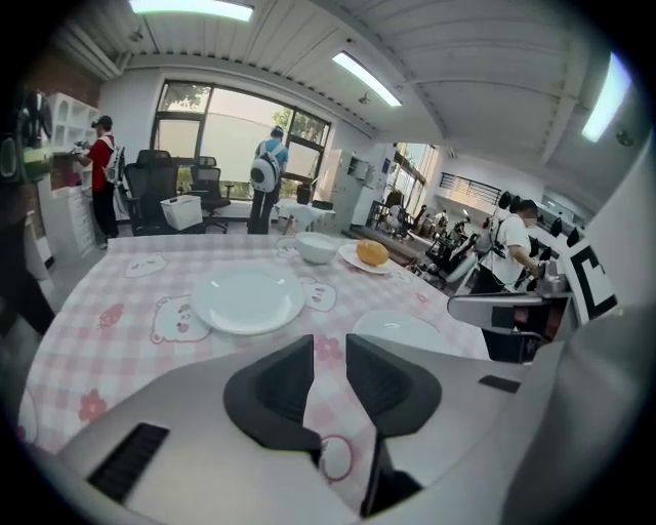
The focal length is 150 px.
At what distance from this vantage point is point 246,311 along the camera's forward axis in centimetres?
17.4

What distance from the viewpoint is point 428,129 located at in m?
2.282

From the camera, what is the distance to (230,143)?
2.213 m

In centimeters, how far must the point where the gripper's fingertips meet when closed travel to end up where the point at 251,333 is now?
9.9

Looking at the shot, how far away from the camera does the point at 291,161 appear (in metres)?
3.071

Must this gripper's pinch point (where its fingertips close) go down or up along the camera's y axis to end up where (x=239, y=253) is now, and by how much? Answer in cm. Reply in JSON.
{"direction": "up", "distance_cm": 6.7}

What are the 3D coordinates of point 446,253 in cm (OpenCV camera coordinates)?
(212.3, -11.8, 240.0)

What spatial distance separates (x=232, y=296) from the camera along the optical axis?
187mm

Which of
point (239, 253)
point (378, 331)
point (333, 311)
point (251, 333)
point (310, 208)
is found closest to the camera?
point (251, 333)

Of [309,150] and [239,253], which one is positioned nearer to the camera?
[239,253]

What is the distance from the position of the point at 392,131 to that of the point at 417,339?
4.661 metres

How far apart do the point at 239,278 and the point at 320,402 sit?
0.663 feet

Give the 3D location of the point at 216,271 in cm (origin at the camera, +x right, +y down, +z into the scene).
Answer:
(-18.2, 1.8, 22.2)

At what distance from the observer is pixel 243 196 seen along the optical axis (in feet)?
9.324

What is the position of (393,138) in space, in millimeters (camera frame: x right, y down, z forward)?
(1613, -3025, 3117)

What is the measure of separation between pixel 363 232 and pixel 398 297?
12.593ft

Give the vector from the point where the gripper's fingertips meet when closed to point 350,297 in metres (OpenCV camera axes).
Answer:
(0.029, 0.010, 0.147)

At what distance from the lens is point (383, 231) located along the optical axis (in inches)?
180.69

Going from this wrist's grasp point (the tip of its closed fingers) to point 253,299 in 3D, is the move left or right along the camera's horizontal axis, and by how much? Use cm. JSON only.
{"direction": "left", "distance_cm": 10.9}

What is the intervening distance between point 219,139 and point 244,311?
3.517 metres

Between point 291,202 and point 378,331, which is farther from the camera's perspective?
point 291,202

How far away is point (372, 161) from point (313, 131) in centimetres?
188.1

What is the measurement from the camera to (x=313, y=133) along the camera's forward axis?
299.0cm

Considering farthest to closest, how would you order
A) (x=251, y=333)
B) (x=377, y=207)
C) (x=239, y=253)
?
1. (x=377, y=207)
2. (x=239, y=253)
3. (x=251, y=333)

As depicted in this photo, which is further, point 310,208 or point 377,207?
point 377,207

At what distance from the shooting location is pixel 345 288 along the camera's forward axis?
0.921 ft

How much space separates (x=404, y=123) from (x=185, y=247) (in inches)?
166.86
